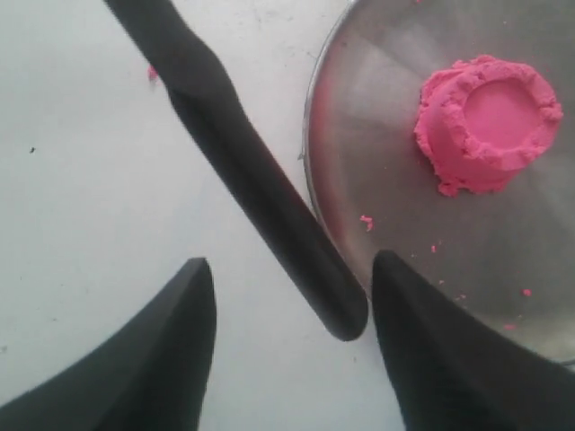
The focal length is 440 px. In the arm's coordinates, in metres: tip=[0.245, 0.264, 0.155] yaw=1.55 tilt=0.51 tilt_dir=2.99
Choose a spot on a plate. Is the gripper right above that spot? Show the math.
Plate: pixel (377, 108)
Going straight down, the gripper lands at: (262, 283)
Offset right in the image ≈ 0.066 m
Offset up in the image ≈ 0.105 m
Image right, in the arm's axes = (cos(yaw), sin(yaw)) = (cos(1.55), sin(1.55)) = (0.021, 1.000)
Image up, in the arm's axes = (-sin(yaw), cos(yaw)) = (-1.000, 0.021)
Move = offset right * image right + offset up * image up = 0.066 * (0.021, 1.000) + 0.105 * (-1.000, 0.021) = (-0.104, 0.068) m
New position = tip + move = (0.245, 0.264) + (-0.104, 0.068) = (0.141, 0.332) m
Distance to move = sqrt((-0.104)^2 + 0.068^2) = 0.124 m
Lined up (within 0.02 m)? 0.124 >= 0.02, so no
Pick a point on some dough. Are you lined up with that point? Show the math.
Dough: pixel (488, 120)
Going straight down, the gripper lands at: (262, 283)
Offset right in the image ≈ 0.118 m
Offset up in the image ≈ 0.091 m
Image right, in the arm's axes = (cos(yaw), sin(yaw)) = (cos(1.55), sin(1.55)) = (0.021, 1.000)
Image up, in the arm's axes = (-sin(yaw), cos(yaw)) = (-1.000, 0.021)
Move = offset right * image right + offset up * image up = 0.118 * (0.021, 1.000) + 0.091 * (-1.000, 0.021) = (-0.089, 0.120) m
New position = tip + move = (0.245, 0.264) + (-0.089, 0.120) = (0.156, 0.384) m
Distance to move = sqrt((-0.089)^2 + 0.120^2) = 0.149 m
Lined up (within 0.02 m)? 0.149 >= 0.02, so no
